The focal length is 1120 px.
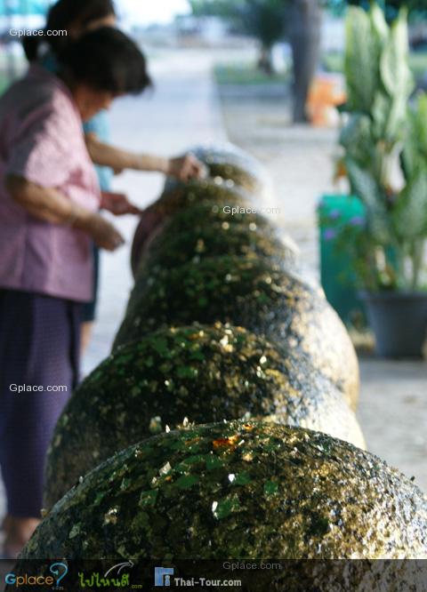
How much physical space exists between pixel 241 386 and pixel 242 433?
68 cm

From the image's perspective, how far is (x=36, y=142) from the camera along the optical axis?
3.90 meters

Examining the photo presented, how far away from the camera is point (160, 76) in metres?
44.7

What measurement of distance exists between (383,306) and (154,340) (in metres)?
4.88

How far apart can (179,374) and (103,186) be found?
11.1 ft

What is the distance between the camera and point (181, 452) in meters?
1.89

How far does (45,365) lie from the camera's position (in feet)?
13.8

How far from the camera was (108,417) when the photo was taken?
8.62ft

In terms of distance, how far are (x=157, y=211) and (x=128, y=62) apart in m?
1.03

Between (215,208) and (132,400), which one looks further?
(215,208)

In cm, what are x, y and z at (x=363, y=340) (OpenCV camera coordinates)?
(106, 31, 796)

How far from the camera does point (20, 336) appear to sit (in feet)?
13.6

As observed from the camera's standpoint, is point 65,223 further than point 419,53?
No

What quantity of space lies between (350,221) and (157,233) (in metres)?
3.34

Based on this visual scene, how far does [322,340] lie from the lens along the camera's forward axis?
3.43 meters

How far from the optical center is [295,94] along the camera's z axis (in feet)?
77.7

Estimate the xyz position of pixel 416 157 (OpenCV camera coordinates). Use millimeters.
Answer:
(1290, -878, 7129)

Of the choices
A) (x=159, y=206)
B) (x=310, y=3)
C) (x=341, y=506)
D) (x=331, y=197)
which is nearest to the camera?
(x=341, y=506)

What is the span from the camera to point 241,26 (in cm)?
4194

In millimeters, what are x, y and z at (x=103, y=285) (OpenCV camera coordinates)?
(-932, -87, 9531)

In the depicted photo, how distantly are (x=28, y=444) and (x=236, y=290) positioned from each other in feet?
3.98

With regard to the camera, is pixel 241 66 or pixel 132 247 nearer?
pixel 132 247

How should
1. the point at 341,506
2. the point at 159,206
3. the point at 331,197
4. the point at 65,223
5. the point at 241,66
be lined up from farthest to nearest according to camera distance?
the point at 241,66
the point at 331,197
the point at 159,206
the point at 65,223
the point at 341,506
